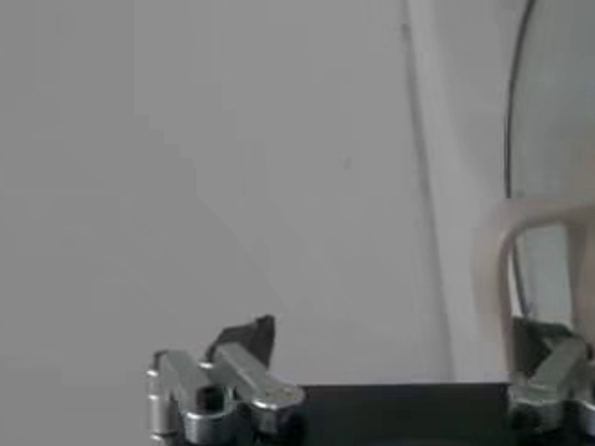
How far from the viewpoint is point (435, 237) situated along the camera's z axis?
534mm

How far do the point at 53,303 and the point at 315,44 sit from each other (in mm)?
320

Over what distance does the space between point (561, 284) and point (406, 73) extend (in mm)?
281

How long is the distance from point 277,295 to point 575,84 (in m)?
0.368

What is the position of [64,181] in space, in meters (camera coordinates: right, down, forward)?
(-0.196, -0.037, 0.528)

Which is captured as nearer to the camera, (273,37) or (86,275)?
(273,37)

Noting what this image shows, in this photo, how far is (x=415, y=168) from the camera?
0.530 metres

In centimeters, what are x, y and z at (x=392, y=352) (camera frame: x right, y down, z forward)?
(9.1, 12.1, 56.5)

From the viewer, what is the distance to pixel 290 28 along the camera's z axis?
506 mm

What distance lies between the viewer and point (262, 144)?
0.525 meters

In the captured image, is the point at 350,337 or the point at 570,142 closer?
the point at 570,142

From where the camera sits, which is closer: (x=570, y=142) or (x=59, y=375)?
(x=570, y=142)

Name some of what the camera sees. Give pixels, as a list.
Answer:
- handle [554, 257]

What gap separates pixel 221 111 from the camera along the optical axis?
519 mm

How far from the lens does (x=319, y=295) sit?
1.813 feet

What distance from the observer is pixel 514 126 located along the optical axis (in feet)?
0.986

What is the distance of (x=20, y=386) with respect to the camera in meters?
0.564

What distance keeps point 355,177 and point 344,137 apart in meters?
0.037
